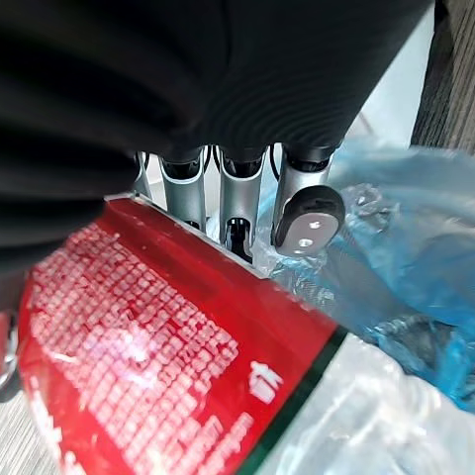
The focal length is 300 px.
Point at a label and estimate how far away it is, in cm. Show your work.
Pixel: (145, 340)
Endpoints: (26, 285), (272, 447)
Span in pixels = √((272 - 26)² + (447 - 285)²) = 295 px
Physical span ≈ 7.1 cm
Depth = focal length · physical span / span in pixels = 300 · 7.1 / 295 = 7.2 cm
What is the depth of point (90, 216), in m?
0.066
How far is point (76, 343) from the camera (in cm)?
7.2
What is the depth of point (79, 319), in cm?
7.4
